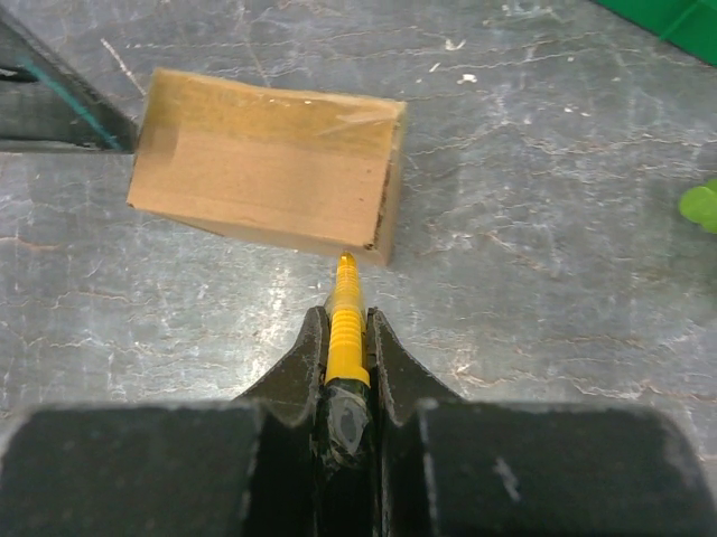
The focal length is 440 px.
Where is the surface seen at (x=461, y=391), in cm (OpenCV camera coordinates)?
(6.3, 7.4, 26.6)

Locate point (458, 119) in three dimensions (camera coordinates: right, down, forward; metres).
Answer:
(0.065, -0.095, 0.276)

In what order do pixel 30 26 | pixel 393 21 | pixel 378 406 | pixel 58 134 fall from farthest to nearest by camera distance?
pixel 30 26
pixel 393 21
pixel 58 134
pixel 378 406

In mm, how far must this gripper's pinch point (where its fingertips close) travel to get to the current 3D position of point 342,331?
36

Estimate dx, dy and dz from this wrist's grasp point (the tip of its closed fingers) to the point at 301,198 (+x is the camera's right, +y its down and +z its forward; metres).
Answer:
(-0.020, -0.047, 0.028)

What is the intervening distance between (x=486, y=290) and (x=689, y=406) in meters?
0.133

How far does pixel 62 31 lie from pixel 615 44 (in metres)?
0.375

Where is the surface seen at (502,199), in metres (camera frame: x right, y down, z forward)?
(0.090, -0.043, 0.270)

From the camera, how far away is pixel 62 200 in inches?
11.84

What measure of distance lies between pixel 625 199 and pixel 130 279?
32.0cm

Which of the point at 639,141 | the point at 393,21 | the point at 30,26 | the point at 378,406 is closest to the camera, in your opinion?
the point at 378,406

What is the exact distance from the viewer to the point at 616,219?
0.862 ft

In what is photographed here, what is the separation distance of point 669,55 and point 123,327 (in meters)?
0.387

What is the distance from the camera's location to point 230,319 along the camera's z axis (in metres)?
0.283

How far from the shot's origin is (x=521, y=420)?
3.4cm

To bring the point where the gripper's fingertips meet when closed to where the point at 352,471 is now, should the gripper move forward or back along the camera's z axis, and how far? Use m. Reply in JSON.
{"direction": "back", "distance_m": 0.072}

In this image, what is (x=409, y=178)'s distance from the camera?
0.909 feet

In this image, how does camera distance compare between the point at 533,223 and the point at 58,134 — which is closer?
the point at 58,134

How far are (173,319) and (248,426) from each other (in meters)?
0.274

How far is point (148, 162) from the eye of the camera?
18.5 cm

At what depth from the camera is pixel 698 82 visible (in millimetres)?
263

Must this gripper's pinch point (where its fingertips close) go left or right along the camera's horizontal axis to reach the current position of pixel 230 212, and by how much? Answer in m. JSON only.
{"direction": "left", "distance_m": 0.050}

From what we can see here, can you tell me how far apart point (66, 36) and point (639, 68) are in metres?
0.385

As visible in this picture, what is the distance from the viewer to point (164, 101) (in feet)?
0.609

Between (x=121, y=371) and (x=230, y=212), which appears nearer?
(x=230, y=212)

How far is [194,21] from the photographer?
0.299 m

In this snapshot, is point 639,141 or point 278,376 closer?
point 278,376
